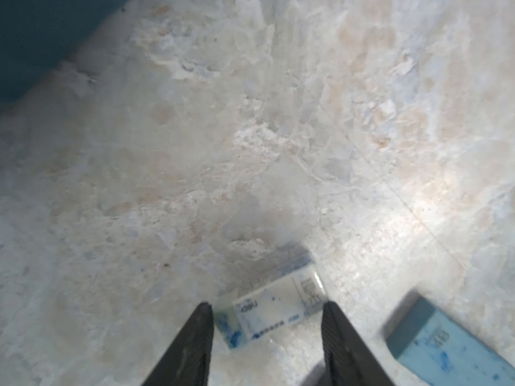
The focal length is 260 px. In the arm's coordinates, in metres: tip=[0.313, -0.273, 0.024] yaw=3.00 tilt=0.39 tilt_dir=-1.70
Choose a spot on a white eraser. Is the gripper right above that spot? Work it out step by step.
White eraser: at (276, 302)
Going straight down, the gripper lands at: (268, 311)
Error right in the image ≈ 0.002 m
Error up in the image ≈ 0.004 m
Image right, in the arm's axes = (cos(yaw), sin(yaw)) = (cos(3.00), sin(3.00)) = (-0.990, 0.141)
Image up, in the arm's axes = (-sin(yaw), cos(yaw)) = (-0.141, -0.990)
Move = error right · image right + error up · image up = 0.002 · (-0.990, 0.141) + 0.004 · (-0.141, -0.990) = (-0.003, -0.004) m
Target = tip + move = (0.313, -0.273) + (-0.003, -0.004) = (0.310, -0.277) m
Distance to move = √((-0.003)² + (-0.004)²) = 0.005 m
Lined up (within 0.02 m)? 0.005 < 0.02, so yes
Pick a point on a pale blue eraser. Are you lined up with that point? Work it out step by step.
Pale blue eraser: at (451, 346)
Going straight down, the gripper lands at: (268, 311)
Error right in the image ≈ 0.071 m
Error up in the image ≈ -0.015 m
Image right, in the arm's axes = (cos(yaw), sin(yaw)) = (cos(3.00), sin(3.00)) = (-0.990, 0.141)
Image up, in the arm's axes = (-sin(yaw), cos(yaw)) = (-0.141, -0.990)
Move = error right · image right + error up · image up = 0.071 · (-0.990, 0.141) + (-0.015) · (-0.141, -0.990) = (-0.068, 0.025) m
Target = tip + move = (0.313, -0.273) + (-0.068, 0.025) = (0.245, -0.248) m
Distance to move = √((-0.068)² + 0.025²) = 0.072 m
Lined up (within 0.02 m)? 0.072 ≥ 0.02, so no
